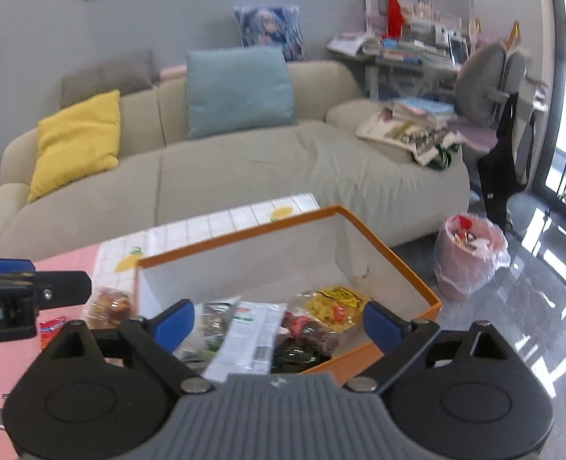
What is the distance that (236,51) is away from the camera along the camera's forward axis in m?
1.038

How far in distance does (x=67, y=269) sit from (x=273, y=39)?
126.1 cm

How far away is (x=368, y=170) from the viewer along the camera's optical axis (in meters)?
0.776

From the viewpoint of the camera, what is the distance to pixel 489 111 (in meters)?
0.844

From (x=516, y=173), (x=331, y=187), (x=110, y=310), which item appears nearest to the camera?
(x=110, y=310)

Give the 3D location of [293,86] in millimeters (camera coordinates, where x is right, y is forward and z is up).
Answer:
(48, 1189, 658)

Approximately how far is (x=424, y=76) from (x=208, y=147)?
100.6 cm

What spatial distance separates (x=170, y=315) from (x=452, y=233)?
93.9cm

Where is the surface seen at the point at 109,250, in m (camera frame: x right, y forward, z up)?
(-0.374, 0.531, -0.043)

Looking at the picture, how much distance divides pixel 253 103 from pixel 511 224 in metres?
1.307

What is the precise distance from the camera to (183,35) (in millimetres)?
1079

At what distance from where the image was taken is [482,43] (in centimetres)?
120.3

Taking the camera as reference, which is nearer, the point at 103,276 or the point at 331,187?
the point at 103,276

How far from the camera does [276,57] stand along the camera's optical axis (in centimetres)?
107.6

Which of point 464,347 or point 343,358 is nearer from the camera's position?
point 464,347

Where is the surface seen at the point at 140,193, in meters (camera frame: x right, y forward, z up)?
(-0.410, 0.742, 0.107)

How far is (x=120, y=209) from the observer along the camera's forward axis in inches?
26.51

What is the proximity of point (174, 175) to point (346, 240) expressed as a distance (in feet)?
1.983

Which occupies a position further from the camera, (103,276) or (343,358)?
(103,276)

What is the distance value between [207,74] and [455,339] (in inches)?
47.58

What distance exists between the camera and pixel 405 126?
0.876m

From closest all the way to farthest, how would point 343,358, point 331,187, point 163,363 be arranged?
point 163,363 < point 343,358 < point 331,187

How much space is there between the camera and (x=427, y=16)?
1.124 meters
